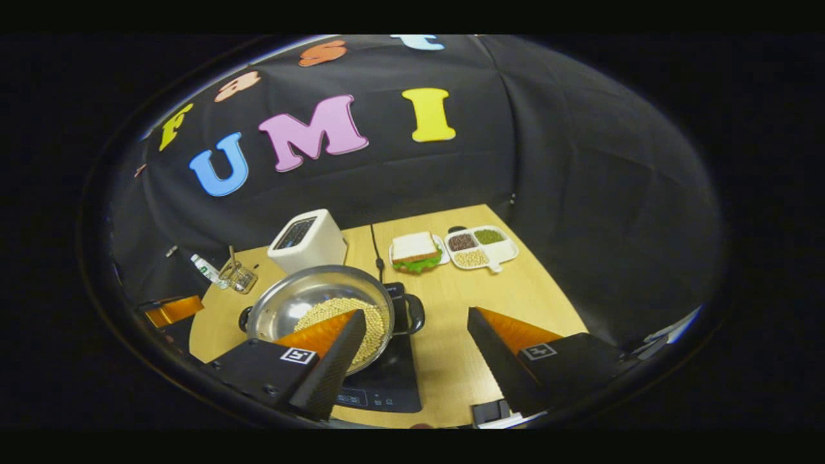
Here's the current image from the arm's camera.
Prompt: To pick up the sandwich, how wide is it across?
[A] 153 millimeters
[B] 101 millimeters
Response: [B]

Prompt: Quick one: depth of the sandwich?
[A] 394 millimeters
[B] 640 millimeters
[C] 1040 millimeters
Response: [A]

